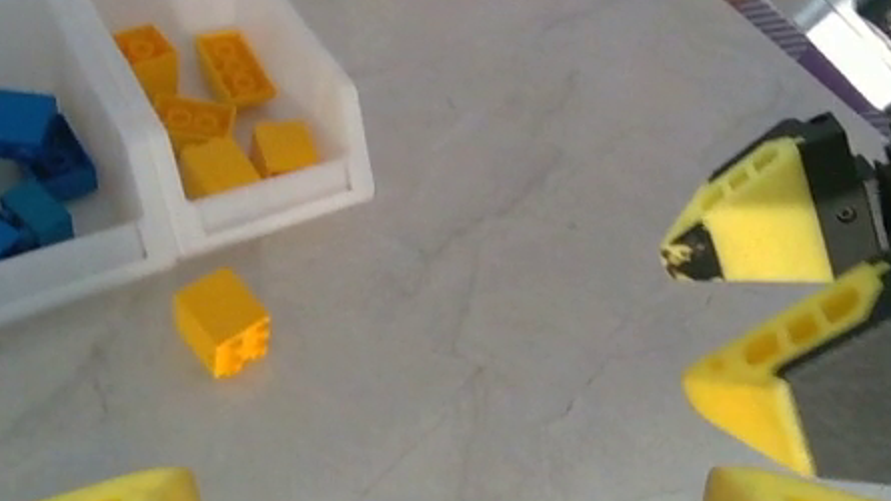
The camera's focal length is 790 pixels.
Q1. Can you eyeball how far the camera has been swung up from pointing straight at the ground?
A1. 40°.

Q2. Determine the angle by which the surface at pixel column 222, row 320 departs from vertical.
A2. 89°.

